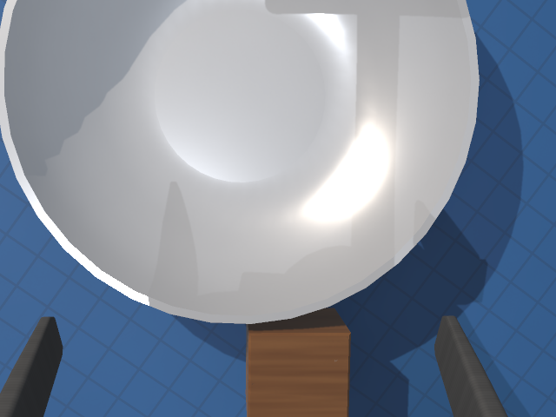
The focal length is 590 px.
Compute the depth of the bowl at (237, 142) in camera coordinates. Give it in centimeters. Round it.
The depth is 24 cm.
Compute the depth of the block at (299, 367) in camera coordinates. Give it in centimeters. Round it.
The depth is 22 cm.
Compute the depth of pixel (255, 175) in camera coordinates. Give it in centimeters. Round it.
The depth is 24 cm.
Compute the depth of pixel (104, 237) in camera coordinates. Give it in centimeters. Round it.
The depth is 22 cm.
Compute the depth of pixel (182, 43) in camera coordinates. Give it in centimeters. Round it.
The depth is 24 cm.
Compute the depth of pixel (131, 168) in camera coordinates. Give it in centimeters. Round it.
The depth is 24 cm.
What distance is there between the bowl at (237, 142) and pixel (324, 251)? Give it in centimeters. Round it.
Close to 6 cm.
